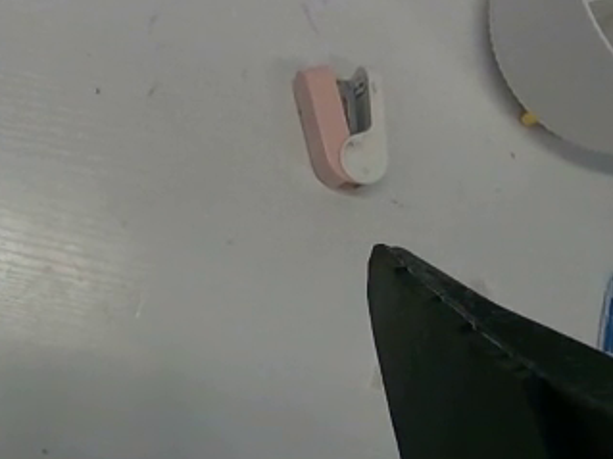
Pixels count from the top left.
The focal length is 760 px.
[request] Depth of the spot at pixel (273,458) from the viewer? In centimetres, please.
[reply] 38 centimetres
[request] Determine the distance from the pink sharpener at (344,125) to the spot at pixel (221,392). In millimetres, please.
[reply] 145 millimetres
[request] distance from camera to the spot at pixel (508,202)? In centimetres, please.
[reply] 44 centimetres
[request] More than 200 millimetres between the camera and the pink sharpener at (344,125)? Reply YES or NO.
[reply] YES
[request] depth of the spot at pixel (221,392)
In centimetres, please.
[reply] 37 centimetres
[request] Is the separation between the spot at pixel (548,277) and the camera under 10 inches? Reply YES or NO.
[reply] NO
